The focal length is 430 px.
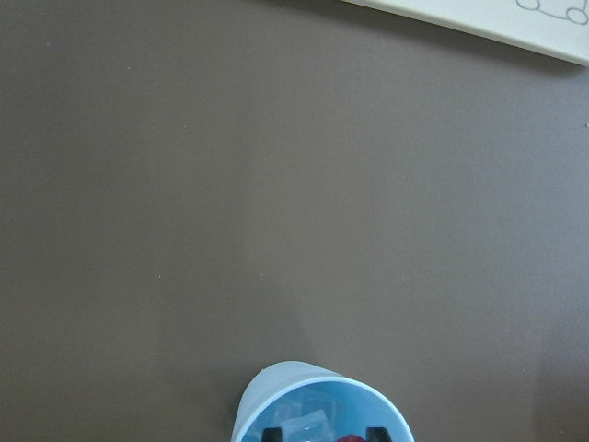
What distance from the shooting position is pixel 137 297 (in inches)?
9.21

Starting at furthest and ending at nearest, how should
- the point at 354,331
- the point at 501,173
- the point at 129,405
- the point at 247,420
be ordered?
1. the point at 501,173
2. the point at 354,331
3. the point at 129,405
4. the point at 247,420

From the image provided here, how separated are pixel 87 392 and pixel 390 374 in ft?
0.55

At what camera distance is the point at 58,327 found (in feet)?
0.74

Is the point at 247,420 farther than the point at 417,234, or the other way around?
the point at 417,234

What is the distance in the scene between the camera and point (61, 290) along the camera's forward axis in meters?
0.23

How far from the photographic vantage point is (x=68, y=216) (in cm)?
23.2

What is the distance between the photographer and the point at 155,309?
235mm

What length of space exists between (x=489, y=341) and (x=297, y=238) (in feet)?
0.46

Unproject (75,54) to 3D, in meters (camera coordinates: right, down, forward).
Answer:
(-0.124, -0.096, 0.242)

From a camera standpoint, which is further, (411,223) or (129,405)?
(411,223)

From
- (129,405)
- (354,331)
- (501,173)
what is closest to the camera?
(129,405)

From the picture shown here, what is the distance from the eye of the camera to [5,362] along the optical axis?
0.22m

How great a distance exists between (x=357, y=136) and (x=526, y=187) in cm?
12.2

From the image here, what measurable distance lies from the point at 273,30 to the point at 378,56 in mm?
69

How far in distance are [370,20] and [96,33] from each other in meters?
0.17

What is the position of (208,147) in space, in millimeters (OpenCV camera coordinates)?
(-51, -44, 251)

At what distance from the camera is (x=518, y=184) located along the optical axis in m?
0.29

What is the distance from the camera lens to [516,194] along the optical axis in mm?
286

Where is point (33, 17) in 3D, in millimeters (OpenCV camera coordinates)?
(-147, -116, 240)

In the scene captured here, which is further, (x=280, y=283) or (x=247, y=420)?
(x=280, y=283)

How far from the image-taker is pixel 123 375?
228 mm

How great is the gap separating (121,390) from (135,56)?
18.7 centimetres
